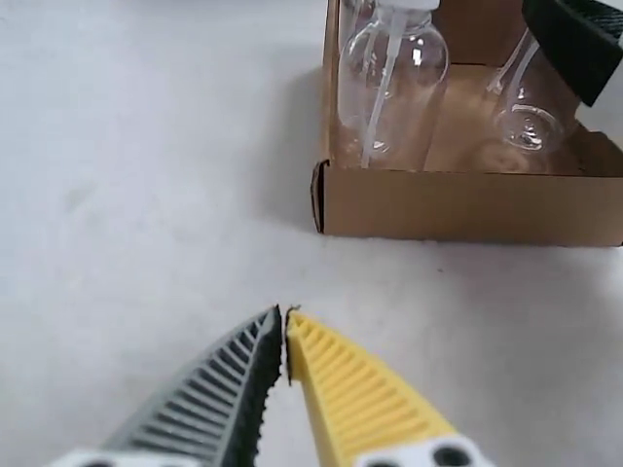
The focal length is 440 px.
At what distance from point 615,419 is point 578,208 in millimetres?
98

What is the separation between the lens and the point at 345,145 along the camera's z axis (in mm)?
222

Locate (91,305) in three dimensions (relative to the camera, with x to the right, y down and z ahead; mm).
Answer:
(-114, 37, 228)

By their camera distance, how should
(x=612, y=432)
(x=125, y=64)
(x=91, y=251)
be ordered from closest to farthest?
(x=612, y=432) → (x=91, y=251) → (x=125, y=64)

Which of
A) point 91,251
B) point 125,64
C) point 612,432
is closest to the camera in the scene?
point 612,432

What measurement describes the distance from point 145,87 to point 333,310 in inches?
9.05

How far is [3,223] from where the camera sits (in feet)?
0.868

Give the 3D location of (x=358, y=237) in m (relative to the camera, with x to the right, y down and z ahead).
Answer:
(0.026, 0.002, 0.247)

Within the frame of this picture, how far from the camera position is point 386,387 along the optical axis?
101 mm

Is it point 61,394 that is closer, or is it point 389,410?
point 389,410

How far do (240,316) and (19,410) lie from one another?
0.106 meters

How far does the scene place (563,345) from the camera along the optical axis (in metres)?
0.204

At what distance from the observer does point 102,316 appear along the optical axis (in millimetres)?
224

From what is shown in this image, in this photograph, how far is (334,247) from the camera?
9.52 inches

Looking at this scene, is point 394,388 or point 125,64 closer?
point 394,388

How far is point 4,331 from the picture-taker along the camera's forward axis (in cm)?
22.2

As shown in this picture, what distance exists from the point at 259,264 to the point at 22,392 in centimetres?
12.4

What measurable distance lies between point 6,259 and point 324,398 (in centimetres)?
23.2

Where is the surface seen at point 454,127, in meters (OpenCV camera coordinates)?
(0.098, -0.074, 0.309)

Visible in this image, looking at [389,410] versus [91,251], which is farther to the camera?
[91,251]

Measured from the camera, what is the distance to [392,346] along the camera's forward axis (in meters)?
0.212

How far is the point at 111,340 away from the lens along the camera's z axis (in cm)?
21.6

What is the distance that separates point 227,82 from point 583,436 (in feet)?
0.999
